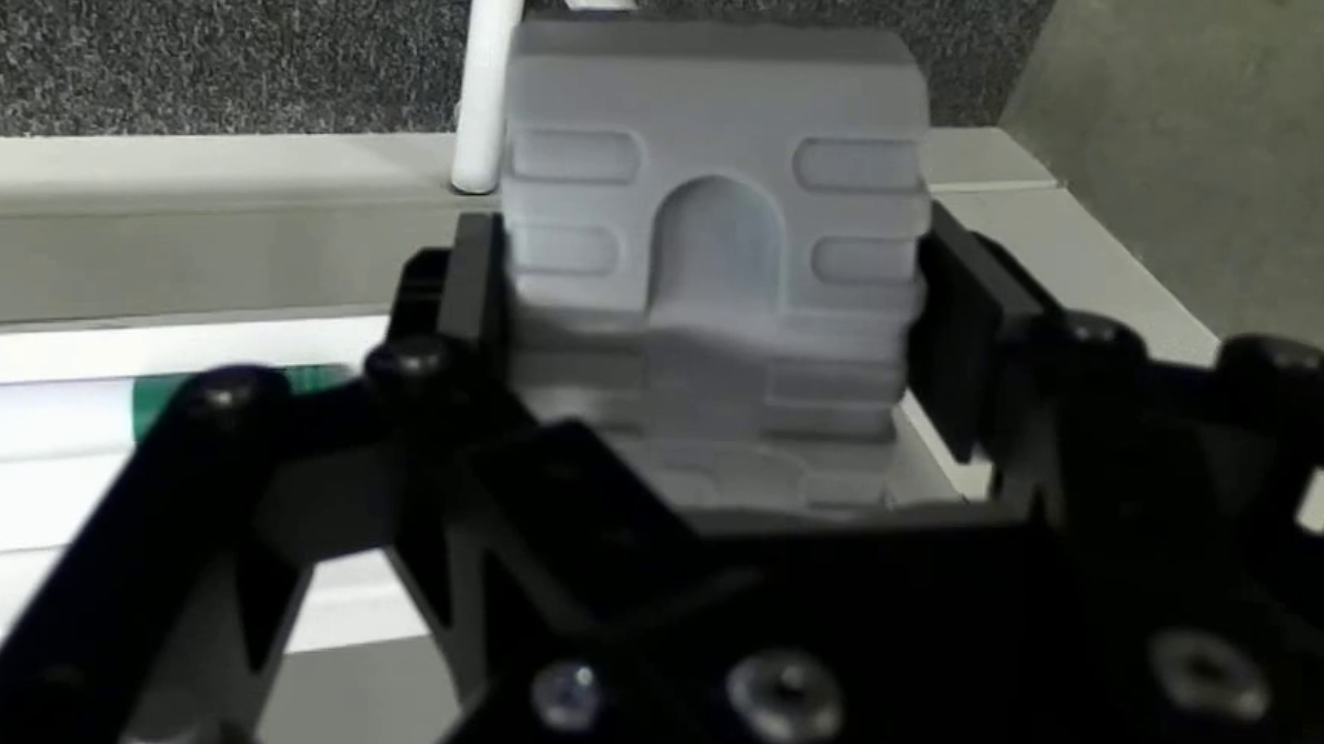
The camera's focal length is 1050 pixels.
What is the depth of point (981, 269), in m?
0.151
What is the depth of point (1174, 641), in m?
0.078
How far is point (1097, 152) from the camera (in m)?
1.028
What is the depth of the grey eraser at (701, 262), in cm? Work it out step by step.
Physical size ≈ 6.0 cm
Edge pixels: (511, 253), (918, 273)
Size in pixels = √((918 − 511)² + (273 − 253)²) = 407 px
Depth = focal length × physical size ÷ size in pixels = 1050 × 6.0 ÷ 407 = 15.5 cm
